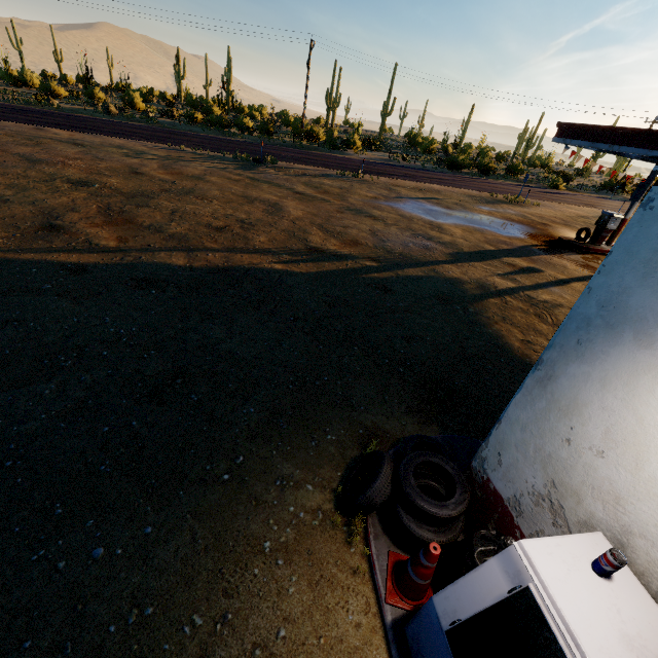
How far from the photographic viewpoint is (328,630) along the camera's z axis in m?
2.72

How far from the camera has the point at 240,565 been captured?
10.00ft

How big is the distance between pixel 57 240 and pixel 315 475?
8894mm

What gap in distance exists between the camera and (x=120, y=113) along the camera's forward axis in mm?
29031

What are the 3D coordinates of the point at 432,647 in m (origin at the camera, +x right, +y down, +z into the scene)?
(0.72, 2.22, 2.30)

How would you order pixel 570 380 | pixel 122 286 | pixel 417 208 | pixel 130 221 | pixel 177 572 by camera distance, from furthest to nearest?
1. pixel 417 208
2. pixel 130 221
3. pixel 122 286
4. pixel 177 572
5. pixel 570 380

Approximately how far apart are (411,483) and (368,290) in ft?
19.4

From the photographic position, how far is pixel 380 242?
38.9 feet

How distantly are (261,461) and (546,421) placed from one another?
3015 mm

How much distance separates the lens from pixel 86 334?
544 centimetres

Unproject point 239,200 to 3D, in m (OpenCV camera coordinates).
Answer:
(-3.66, -5.21, 13.38)

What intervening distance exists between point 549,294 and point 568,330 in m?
9.16

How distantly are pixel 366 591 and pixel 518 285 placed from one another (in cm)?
989

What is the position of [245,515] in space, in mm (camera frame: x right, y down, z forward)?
(-874, 1947, 3434)

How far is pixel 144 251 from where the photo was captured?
845cm

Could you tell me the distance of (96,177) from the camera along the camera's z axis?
42.9 ft

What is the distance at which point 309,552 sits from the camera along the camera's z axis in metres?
3.21

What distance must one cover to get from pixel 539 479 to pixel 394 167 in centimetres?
3109

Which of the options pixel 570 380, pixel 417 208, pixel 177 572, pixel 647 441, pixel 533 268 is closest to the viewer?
pixel 647 441

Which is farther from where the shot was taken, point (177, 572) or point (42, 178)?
point (42, 178)

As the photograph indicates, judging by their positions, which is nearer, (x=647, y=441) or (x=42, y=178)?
(x=647, y=441)

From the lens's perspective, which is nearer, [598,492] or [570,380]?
[598,492]

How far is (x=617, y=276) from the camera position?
2107 mm
